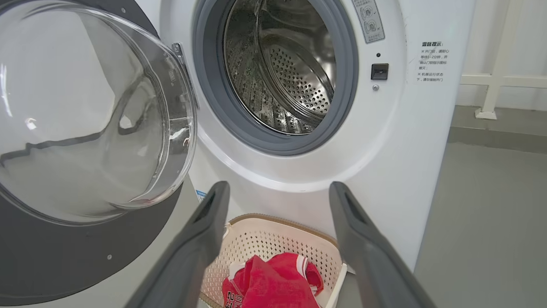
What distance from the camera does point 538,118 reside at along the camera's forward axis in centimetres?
101.3

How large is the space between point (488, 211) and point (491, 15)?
80.6 centimetres

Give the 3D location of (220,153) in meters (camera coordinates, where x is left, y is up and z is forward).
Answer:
(0.136, 0.000, 0.624)

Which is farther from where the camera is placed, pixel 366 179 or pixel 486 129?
pixel 486 129

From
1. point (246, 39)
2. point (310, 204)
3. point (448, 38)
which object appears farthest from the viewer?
point (246, 39)

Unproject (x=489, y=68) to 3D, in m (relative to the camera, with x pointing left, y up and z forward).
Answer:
(-0.902, 0.358, 1.054)

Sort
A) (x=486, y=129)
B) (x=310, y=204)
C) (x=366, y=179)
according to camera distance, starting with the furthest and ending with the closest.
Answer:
(x=486, y=129) > (x=310, y=204) > (x=366, y=179)

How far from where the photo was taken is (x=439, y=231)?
0.68 meters

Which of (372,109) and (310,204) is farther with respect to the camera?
(310,204)

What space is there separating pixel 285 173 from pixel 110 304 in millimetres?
550

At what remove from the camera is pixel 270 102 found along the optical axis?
0.85 m

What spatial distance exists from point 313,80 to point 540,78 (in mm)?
921

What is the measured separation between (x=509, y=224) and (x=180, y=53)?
3.108 ft

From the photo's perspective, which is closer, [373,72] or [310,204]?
[373,72]

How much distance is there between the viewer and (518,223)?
0.66 metres

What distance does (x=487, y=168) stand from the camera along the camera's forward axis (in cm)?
89.6

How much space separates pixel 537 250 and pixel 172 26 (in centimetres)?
99.5

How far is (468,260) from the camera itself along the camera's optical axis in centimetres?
58.9

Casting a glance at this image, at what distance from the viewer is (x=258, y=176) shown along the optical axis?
1.955 feet

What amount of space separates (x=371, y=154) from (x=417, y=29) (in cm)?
18.4

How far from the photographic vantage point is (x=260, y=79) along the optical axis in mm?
868

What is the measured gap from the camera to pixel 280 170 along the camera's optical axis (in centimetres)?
55.7

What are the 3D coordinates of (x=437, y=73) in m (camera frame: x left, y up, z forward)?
(-0.201, 0.099, 0.314)
